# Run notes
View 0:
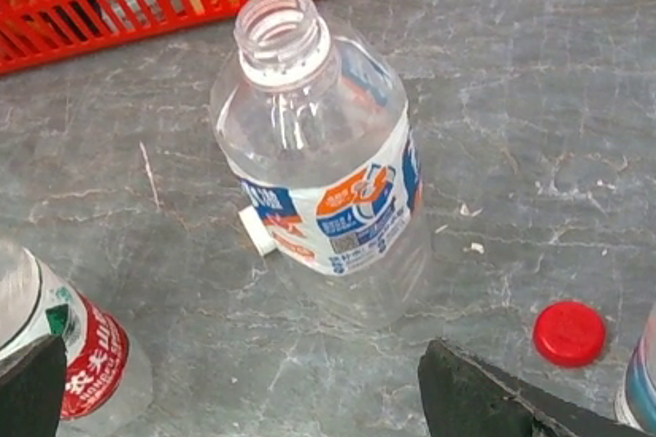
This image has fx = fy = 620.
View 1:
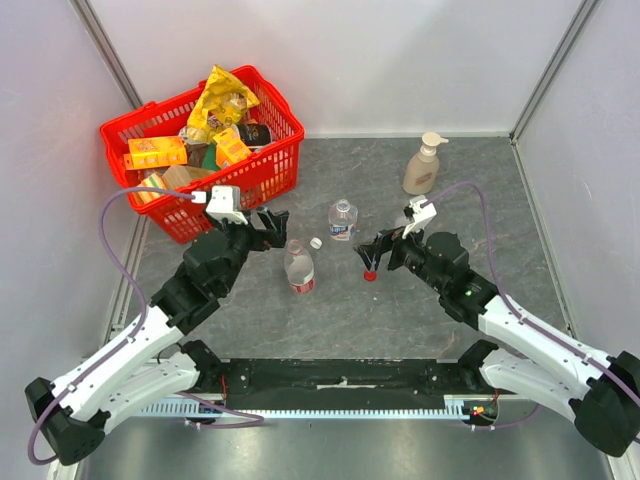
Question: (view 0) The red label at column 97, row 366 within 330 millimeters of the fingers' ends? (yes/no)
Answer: Yes.

